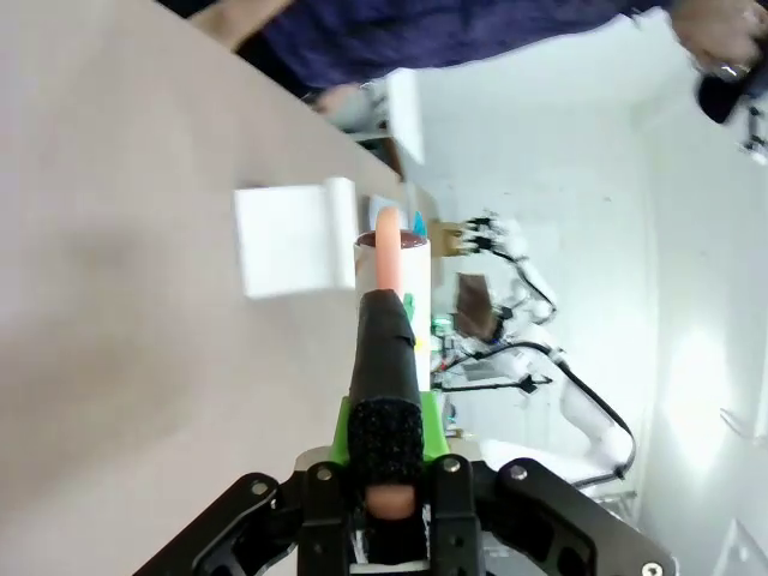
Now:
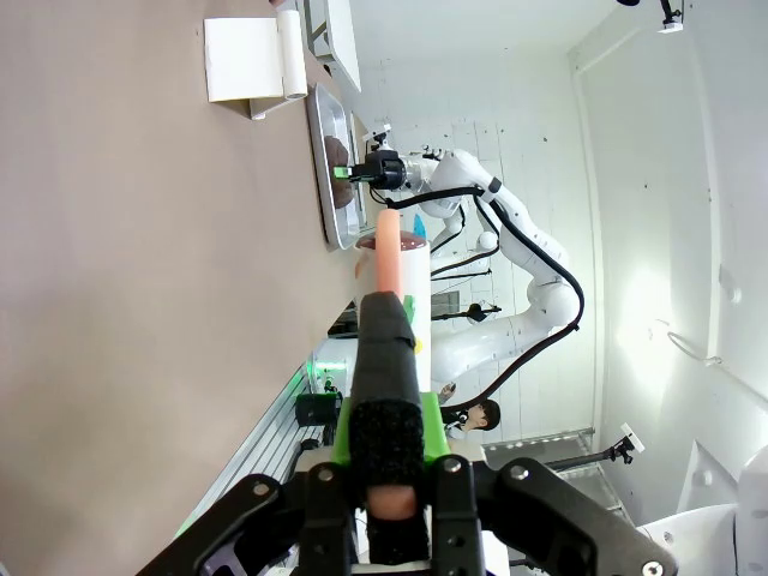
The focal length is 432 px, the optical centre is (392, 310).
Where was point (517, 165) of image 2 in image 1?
[577, 225]
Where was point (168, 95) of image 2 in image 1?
[197, 319]
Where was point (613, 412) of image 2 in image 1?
[658, 481]
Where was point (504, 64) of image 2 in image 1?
[566, 120]
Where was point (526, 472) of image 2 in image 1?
on the gripper
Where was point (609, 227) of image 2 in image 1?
[666, 293]
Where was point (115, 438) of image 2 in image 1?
out of view
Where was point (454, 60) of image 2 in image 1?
[515, 115]
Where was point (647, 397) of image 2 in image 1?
[690, 471]
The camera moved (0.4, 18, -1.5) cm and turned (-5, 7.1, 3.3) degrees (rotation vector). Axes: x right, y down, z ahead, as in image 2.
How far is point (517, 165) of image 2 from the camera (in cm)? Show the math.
Same point in image 1: (577, 225)
Lens distortion: too large to triangulate
Depth by eye ≈ 382.4 cm
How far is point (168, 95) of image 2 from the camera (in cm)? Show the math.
Same point in image 1: (197, 319)
Lens distortion: too large to triangulate
Depth by eye ≈ 31.5 cm
